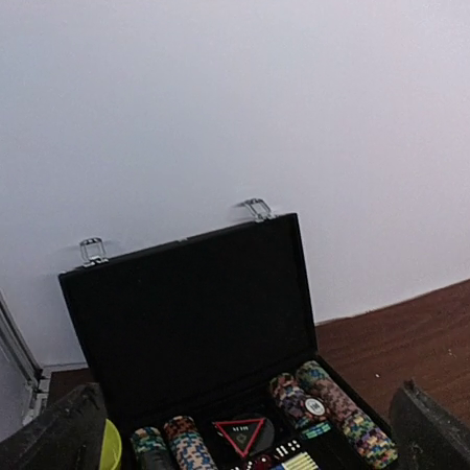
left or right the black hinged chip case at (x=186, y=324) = left
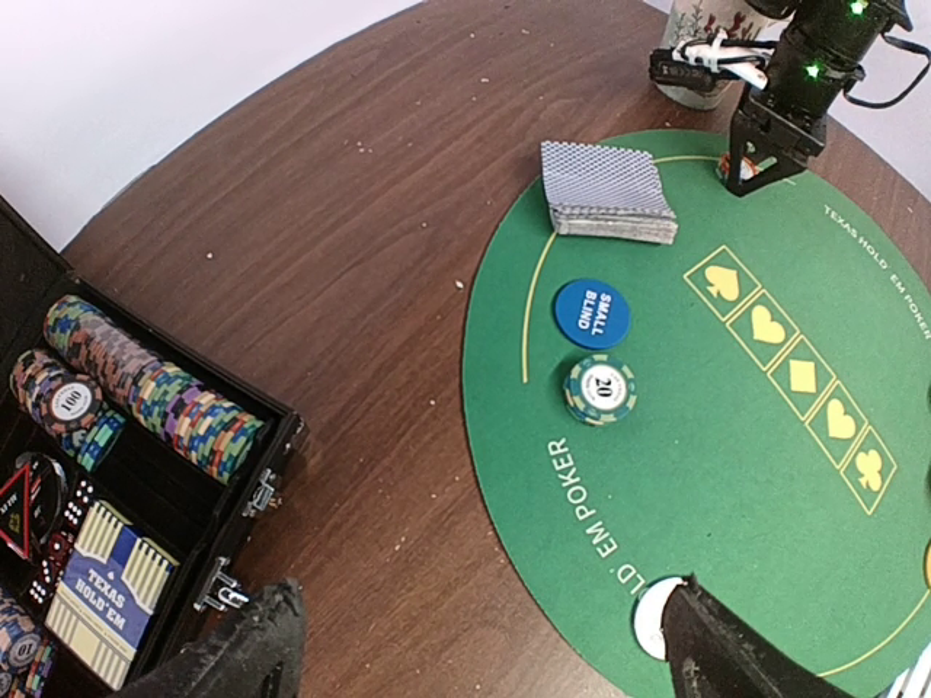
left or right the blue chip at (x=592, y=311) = right
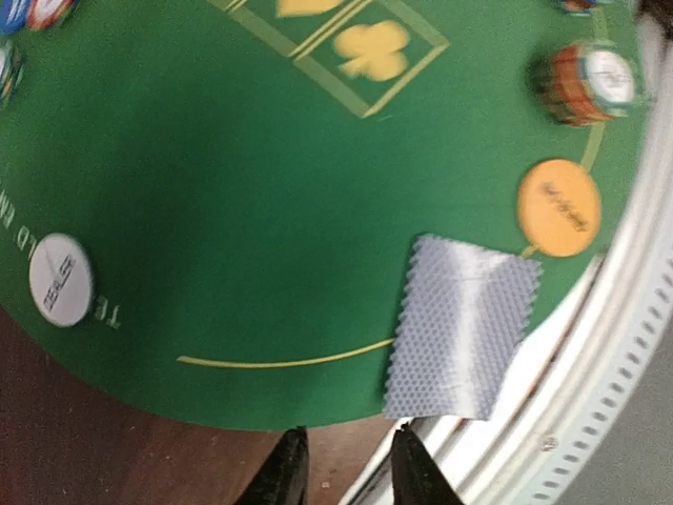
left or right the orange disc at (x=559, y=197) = right
